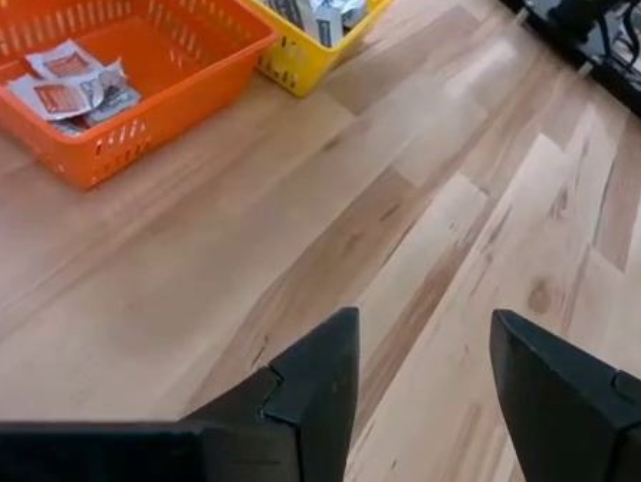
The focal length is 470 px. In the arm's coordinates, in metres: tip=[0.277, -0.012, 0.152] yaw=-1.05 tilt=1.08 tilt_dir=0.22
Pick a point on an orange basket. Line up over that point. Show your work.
Orange basket: at (187, 38)
Going straight down, the gripper lands at: (249, 468)
Offset right in the picture ≈ -0.095 m
Offset up in the picture ≈ 0.255 m
Picture right, in the arm's axes = (cos(yaw), sin(yaw)) = (cos(-1.05), sin(-1.05)) = (0.498, -0.867)
Picture up, in the arm's axes = (-sin(yaw), cos(yaw)) = (0.867, 0.498)
Move = offset right * picture right + offset up * picture up = -0.095 * (0.498, -0.867) + 0.255 * (0.867, 0.498) = (0.174, 0.209) m
Goal = tip + move = (0.277, -0.012) + (0.174, 0.209) = (0.451, 0.197) m
Length of the move = sqrt(0.174^2 + 0.209^2) = 0.272 m
Lined up before moving (within 0.02 m)? 0.272 >= 0.02, so no
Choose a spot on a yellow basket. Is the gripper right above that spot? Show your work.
Yellow basket: at (296, 62)
Going straight down, the gripper lands at: (249, 468)
Offset right in the picture ≈ -0.024 m, after correcting for the viewing angle (in raw pixels, the point is right of the landing spot)
Offset up in the picture ≈ 0.248 m
Picture right, in the arm's axes = (cos(yaw), sin(yaw)) = (cos(-1.05), sin(-1.05)) = (0.498, -0.867)
Picture up, in the arm's axes = (-sin(yaw), cos(yaw)) = (0.867, 0.498)
Move = offset right * picture right + offset up * picture up = -0.024 * (0.498, -0.867) + 0.248 * (0.867, 0.498) = (0.203, 0.144) m
Goal = tip + move = (0.277, -0.012) + (0.203, 0.144) = (0.480, 0.132) m
Length of the move = sqrt(0.203^2 + 0.144^2) = 0.249 m
Lined up (within 0.02 m)? 0.249 >= 0.02, so no
